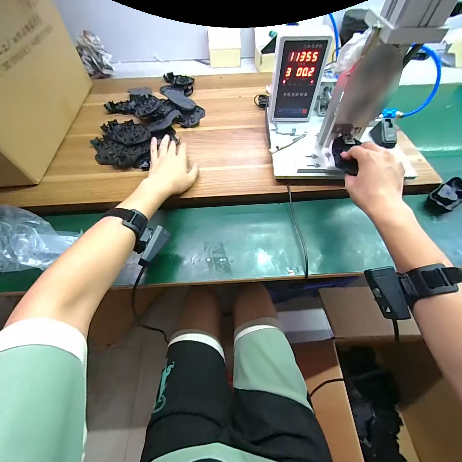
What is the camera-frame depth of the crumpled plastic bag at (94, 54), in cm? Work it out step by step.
Edges: (83, 30), (107, 78)
Actual size across the view ≈ 19.6 cm
Size in the image = √((107 − 83)² + (78 − 30)²) = 54 px
Focal length ≈ 210 px
Distance from the camera = focal length × actual size ÷ size in the image = 210 × 19.6 ÷ 54 = 76.2 cm
